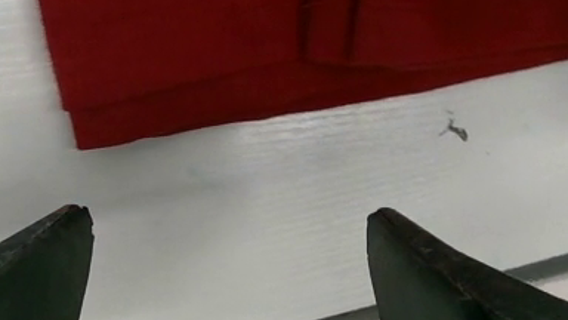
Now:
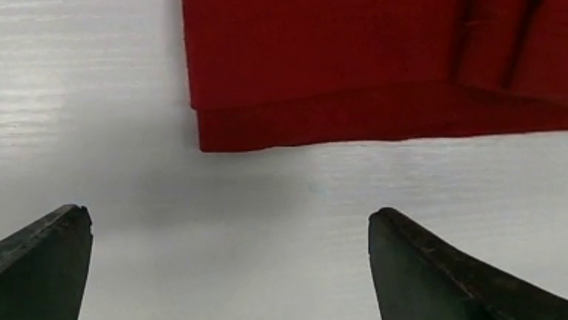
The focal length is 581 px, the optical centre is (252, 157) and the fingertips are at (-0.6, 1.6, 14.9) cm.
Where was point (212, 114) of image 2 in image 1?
[84, 113]
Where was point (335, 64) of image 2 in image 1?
[192, 55]
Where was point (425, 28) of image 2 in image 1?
[271, 14]
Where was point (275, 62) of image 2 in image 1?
[137, 59]
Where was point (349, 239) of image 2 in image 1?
[234, 216]
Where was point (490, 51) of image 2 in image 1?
[330, 29]
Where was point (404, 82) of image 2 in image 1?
[259, 64]
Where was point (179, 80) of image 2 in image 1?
[49, 86]
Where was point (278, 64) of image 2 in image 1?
[140, 60]
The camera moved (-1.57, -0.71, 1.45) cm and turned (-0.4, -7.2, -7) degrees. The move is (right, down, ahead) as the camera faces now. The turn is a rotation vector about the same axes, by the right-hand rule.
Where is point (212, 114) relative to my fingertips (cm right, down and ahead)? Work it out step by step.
Same point in image 1: (84, 113)
Lens distortion: small
Corrected for the turn = (84, 113) rotated by (0.4, 7.2, 7) degrees = (167, 95)
Disparity in x = 167 - 212 = -45 px
Pixels from centre = 167 - 252 = -85 px
Depth = (focal length * move right - pixels from centre * move ahead) / disparity = (581 * (-1.57) - (-85) * 1.45) / (-45) = (-912.17 - (-123.25)) / (-45) = -788.92 / (-45) = 17.5 cm
Right of the camera = (x - centre x) * depth / focal length = (212 - 252) * 17.5 / 581 = -1.2 cm
Down from the camera = (y - centre y) * depth / focal length = (114 - 157) * 17.5 / 581 = -1.3 cm
From the fingertips = (right, down, depth) - fingertips = (-1.2, -1.3, 17.5) - (-0.6, 1.6, 14.9) = (-0.6, -2.9, 2.6) cm
Would the fingertips close on that exact spot? no
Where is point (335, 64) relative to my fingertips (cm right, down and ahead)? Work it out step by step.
Same point in image 1: (192, 55)
Lens distortion: small
Corrected for the turn = (192, 55) rotated by (0.4, 7.2, 7) degrees = (278, 49)
Disparity in x = 278 - 335 = -57 px
Pixels from centre = 278 - 252 = 26 px
Depth = (focal length * move right - pixels from centre * move ahead) / disparity = (581 * (-1.57) - 26 * 1.45) / (-57) = (-912.17 - 37.7) / (-57) = -949.87 / (-57) = 16.7 cm
Right of the camera = (x - centre x) * depth / focal length = (335 - 252) * 16.7 / 581 = 2.4 cm
Down from the camera = (y - centre y) * depth / focal length = (64 - 157) * 16.7 / 581 = -2.7 cm
From the fingertips = (right, down, depth) - fingertips = (2.4, -2.7, 16.7) - (-0.6, 1.6, 14.9) = (3.0, -4.3, 1.8) cm
Would the fingertips close on that exact spot? no
